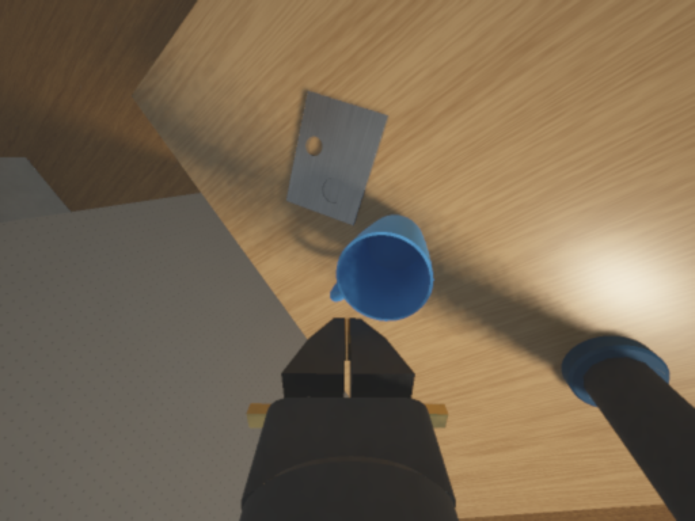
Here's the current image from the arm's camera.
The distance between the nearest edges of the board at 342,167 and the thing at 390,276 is 0.7 inches.
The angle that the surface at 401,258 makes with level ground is 0 deg.
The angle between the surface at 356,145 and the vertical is 90 deg.
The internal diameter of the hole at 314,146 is 0.8 inches.
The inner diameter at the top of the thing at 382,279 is 3.0 inches.
